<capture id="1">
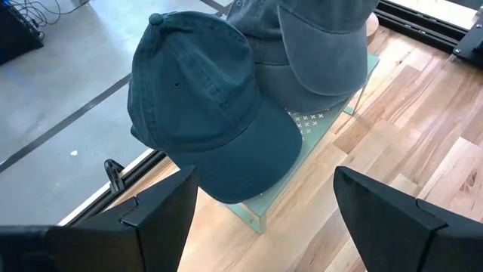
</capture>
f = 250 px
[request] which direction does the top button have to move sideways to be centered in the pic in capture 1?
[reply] Right
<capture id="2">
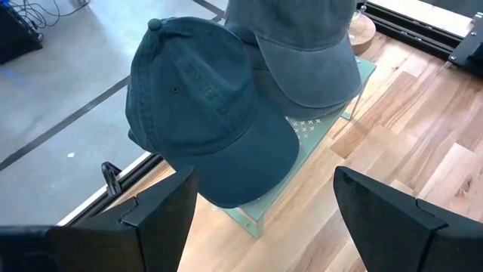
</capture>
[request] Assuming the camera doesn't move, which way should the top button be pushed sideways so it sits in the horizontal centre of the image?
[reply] Right
